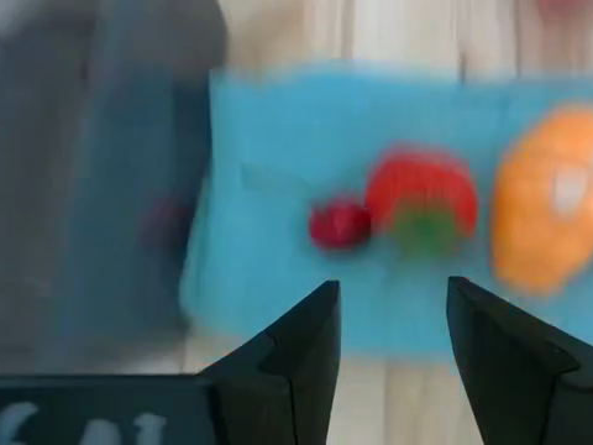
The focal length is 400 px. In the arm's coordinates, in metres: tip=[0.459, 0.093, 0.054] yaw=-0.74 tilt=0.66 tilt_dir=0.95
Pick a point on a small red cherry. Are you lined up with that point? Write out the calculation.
Small red cherry: pixel (341, 216)
Going straight down, the gripper lands at: (393, 312)
Gap right in the image ≈ -0.018 m
Gap up in the image ≈ 0.033 m
Image right, in the arm's axes = (cos(yaw), sin(yaw)) = (cos(-0.74), sin(-0.74)) = (0.738, -0.674)
Image up, in the arm's axes = (-sin(yaw), cos(yaw)) = (0.674, 0.738)
Move = gap right × image right + gap up × image up = -0.018 × (0.738, -0.674) + 0.033 × (0.674, 0.738) = (0.009, 0.036) m
New position = tip + move = (0.459, 0.093) + (0.009, 0.036) = (0.468, 0.129) m
Length of the move = √(0.009² + 0.036²) = 0.037 m
Lined up (within 0.02 m)? 0.037 ≥ 0.02, so no
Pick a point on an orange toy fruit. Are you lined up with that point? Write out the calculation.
Orange toy fruit: pixel (563, 184)
Going straight down, the gripper lands at: (393, 312)
Gap right in the image ≈ 0.056 m
Gap up in the image ≈ 0.036 m
Image right, in the arm's axes = (cos(yaw), sin(yaw)) = (cos(-0.74), sin(-0.74)) = (0.738, -0.674)
Image up, in the arm's axes = (-sin(yaw), cos(yaw)) = (0.674, 0.738)
Move = gap right × image right + gap up × image up = 0.056 × (0.738, -0.674) + 0.036 × (0.674, 0.738) = (0.066, -0.011) m
New position = tip + move = (0.459, 0.093) + (0.066, -0.011) = (0.525, 0.082) m
Length of the move = √(0.066² + (-0.011)²) = 0.067 m
Lined up (within 0.02 m)? 0.067 ≥ 0.02, so no
